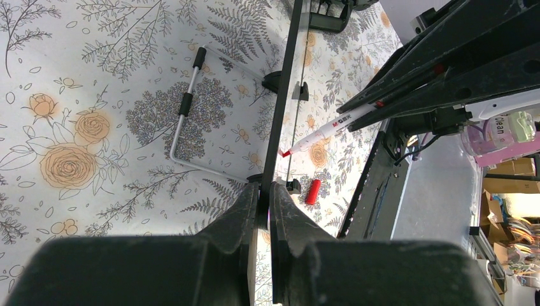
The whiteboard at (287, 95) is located 5.8cm from the end effector's fingertips.
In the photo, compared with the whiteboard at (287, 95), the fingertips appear lower.
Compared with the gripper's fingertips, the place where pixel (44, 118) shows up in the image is higher.
